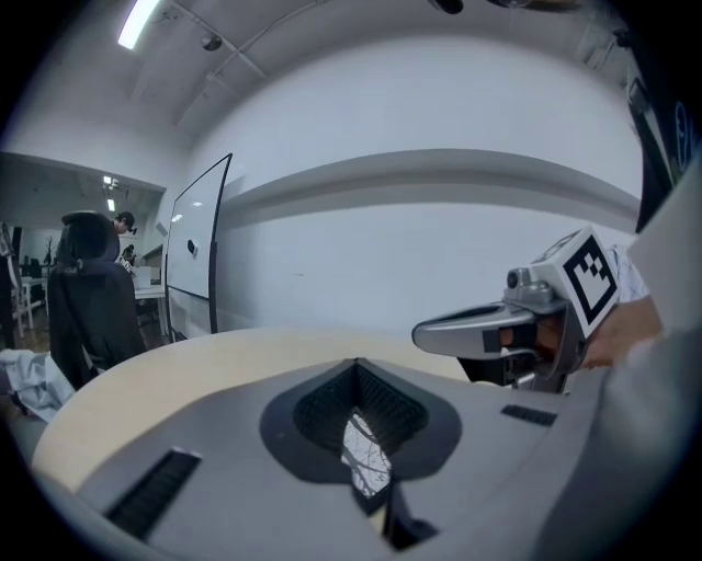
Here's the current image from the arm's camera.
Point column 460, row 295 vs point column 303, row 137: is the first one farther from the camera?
no
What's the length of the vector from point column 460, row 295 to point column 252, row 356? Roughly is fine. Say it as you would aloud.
eighty centimetres
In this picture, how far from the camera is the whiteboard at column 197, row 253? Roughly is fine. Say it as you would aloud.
eighty-one centimetres
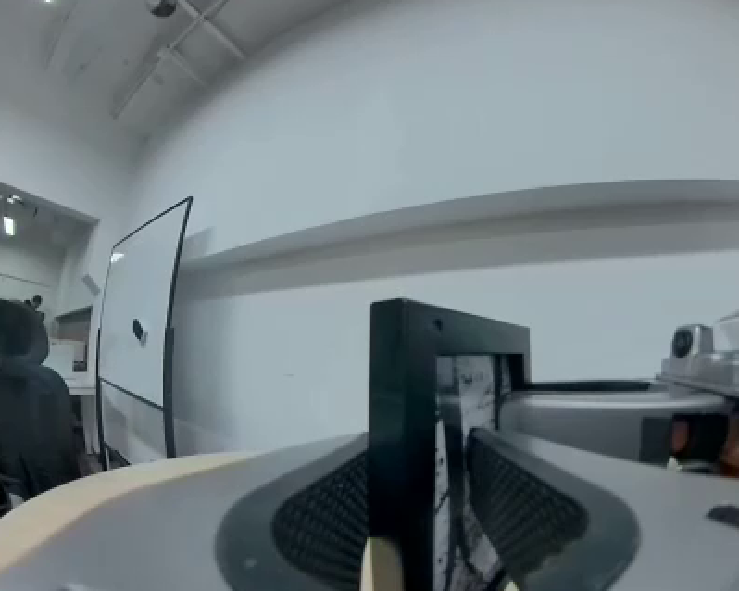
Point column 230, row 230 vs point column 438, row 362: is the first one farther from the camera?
yes
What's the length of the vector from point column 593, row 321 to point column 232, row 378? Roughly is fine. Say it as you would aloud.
one hundred forty-three centimetres
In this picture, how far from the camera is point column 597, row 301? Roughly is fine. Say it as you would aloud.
sixty-two centimetres
